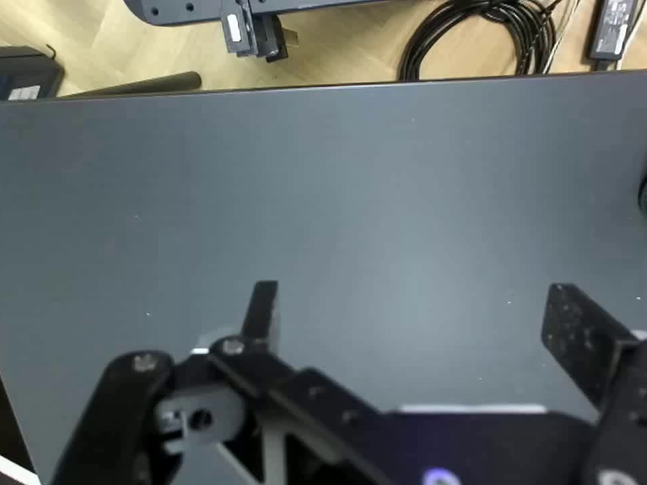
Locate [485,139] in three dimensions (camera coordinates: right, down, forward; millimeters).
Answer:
(144, -92, 440)

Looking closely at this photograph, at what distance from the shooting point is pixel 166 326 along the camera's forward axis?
547 millimetres

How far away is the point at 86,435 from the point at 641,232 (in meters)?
0.51

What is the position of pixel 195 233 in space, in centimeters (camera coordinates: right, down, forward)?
(-12.9, -0.9, 49.9)

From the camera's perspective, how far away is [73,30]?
39.74 inches

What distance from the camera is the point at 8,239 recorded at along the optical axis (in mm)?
520

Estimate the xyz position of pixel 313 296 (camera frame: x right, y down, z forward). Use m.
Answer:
(-0.010, 0.057, 0.517)

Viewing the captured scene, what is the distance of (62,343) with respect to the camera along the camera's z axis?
56.8cm

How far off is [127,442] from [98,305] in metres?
0.51

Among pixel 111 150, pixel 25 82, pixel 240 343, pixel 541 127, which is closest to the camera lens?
pixel 240 343

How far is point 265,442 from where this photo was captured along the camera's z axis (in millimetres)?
97

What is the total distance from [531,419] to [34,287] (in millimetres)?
571

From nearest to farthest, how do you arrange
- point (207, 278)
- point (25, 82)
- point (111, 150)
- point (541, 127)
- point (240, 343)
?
1. point (240, 343)
2. point (541, 127)
3. point (111, 150)
4. point (207, 278)
5. point (25, 82)

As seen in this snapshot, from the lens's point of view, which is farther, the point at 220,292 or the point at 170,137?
the point at 220,292

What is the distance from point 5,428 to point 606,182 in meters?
0.94

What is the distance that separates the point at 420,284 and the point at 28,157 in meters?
0.41

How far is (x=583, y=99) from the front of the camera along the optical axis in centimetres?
42.0

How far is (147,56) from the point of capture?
3.317ft

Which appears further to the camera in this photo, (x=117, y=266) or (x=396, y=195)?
(x=117, y=266)

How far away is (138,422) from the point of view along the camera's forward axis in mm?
89

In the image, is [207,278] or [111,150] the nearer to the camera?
[111,150]

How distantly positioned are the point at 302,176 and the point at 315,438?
39.7cm

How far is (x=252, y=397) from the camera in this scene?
9.7cm
